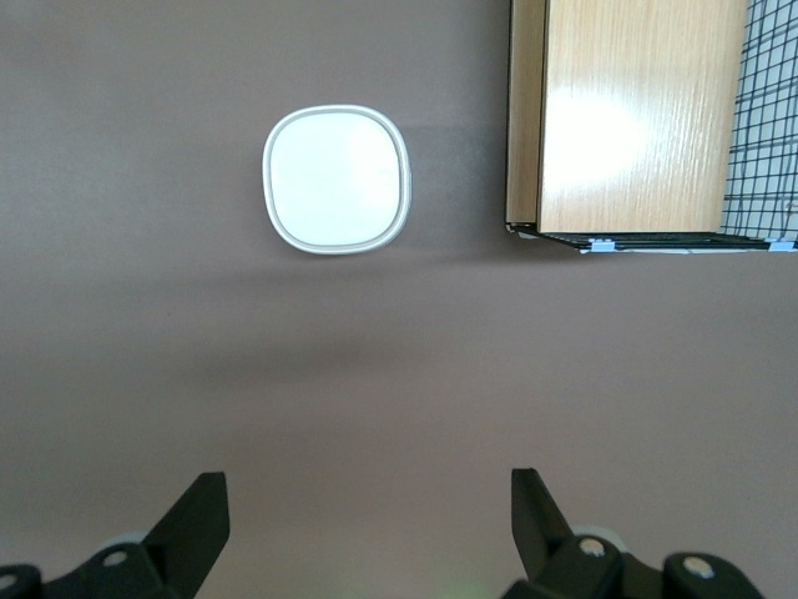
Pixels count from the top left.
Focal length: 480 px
Q: In the eye-in-hand camera, how far vertically is the trash can @ (338, 179) from the gripper's approach line in m? Format: JSON Positive means up.
A: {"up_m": 0.125}
Q: Does the trash can @ (338, 179) appear on the right-hand side relative to the gripper? Format: JSON
A: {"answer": false}
Q: How far must I push the gripper forward so the fingertips line up with the trash can @ (338, 179) in m? Format: JSON
A: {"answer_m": 0.291}
